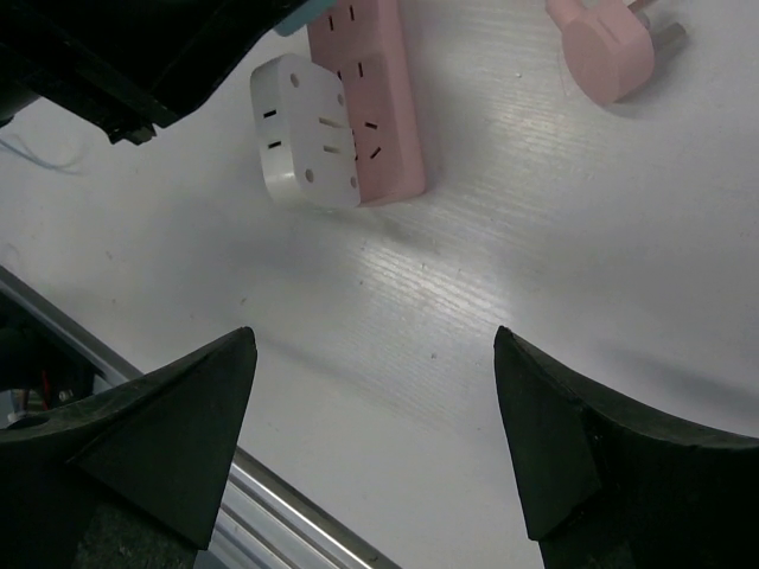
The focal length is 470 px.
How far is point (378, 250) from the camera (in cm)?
26.7
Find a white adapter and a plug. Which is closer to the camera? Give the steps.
White adapter: pixel (306, 145), depth ≈ 19.5 cm
Plug: pixel (610, 52), depth ≈ 16.8 cm
Compare the depths: 16.8 < 19.5
Closer to the camera: plug
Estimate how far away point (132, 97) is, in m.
0.181
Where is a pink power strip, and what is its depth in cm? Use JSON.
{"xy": [357, 38], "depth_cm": 22.8}
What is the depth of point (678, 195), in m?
0.191
